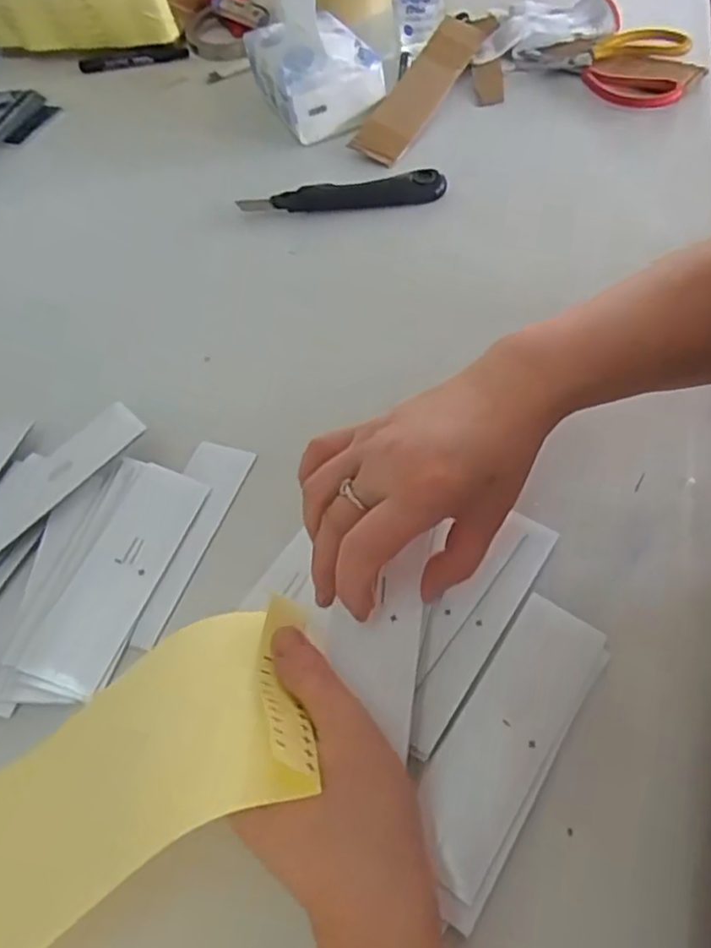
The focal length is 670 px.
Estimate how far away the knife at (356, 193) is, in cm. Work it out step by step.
Opposite edges: (242, 210), (447, 182)
Real span across the view ≈ 18.6 cm
Span in pixels = √((447 - 242)² + (210 - 182)²) = 207 px
Distance = focal length × real span / span in pixels = 670 × 18.6 / 207 = 60.2 cm
